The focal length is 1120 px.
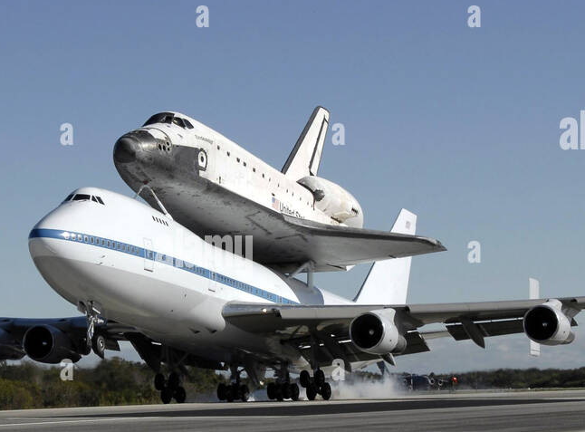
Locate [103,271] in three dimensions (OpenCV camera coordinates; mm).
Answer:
(-5979, 1737, 35197)

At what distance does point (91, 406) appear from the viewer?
53933 millimetres

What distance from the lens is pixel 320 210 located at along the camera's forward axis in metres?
74.2

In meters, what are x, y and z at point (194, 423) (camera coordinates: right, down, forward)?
(-2.58, 5.46, 29.17)

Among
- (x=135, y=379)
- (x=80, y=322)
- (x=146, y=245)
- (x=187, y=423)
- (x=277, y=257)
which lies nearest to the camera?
(x=187, y=423)

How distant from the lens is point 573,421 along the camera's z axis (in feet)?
93.4

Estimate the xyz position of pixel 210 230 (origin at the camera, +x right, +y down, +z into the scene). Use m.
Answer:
(-4.68, 0.82, 63.99)

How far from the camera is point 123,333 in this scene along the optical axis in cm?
4534

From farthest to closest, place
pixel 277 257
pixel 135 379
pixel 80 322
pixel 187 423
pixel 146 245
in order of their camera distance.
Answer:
pixel 277 257 → pixel 135 379 → pixel 80 322 → pixel 146 245 → pixel 187 423

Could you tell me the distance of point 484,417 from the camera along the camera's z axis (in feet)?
102

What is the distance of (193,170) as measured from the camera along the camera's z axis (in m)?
58.6

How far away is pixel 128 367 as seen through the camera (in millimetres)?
56304

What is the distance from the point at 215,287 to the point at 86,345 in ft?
18.2

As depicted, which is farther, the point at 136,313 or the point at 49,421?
the point at 136,313

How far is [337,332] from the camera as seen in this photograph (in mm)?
46191

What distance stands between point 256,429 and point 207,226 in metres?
38.5

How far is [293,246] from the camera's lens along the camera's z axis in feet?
223

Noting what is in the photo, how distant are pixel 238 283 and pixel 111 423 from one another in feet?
49.4

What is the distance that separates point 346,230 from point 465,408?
89.2 feet

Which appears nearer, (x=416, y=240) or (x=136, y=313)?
(x=136, y=313)

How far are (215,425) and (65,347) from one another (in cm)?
1701

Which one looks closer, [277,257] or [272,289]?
[272,289]

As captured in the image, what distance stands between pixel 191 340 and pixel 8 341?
7561 mm
